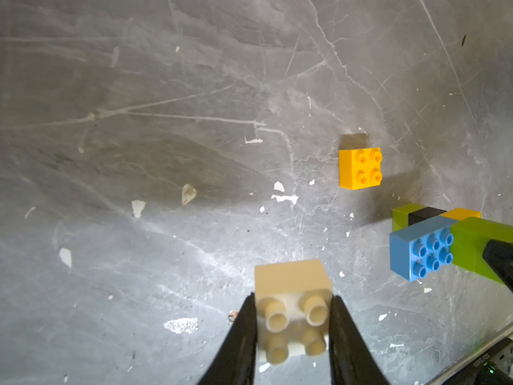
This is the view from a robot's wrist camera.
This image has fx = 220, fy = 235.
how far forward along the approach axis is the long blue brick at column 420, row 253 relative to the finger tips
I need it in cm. around 7.1 centimetres
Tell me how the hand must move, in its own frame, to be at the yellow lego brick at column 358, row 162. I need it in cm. 5.7 centimetres to the right; 2.7 centimetres up; 10.2 centimetres forward
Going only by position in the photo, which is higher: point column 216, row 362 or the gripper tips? the gripper tips
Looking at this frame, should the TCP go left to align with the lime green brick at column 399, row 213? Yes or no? no
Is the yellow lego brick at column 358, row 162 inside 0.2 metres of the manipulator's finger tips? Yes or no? yes
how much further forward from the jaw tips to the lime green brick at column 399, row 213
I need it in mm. around 127 millimetres
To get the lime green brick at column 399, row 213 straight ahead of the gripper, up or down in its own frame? down
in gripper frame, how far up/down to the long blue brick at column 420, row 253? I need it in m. 0.034 metres down
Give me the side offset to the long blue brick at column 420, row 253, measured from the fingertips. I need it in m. 0.107 metres to the right
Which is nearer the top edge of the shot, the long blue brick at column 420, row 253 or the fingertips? the long blue brick at column 420, row 253
